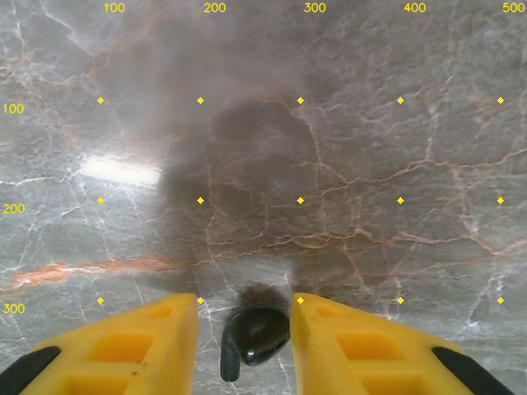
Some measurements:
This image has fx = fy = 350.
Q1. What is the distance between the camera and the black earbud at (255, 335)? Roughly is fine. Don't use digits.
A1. nine centimetres

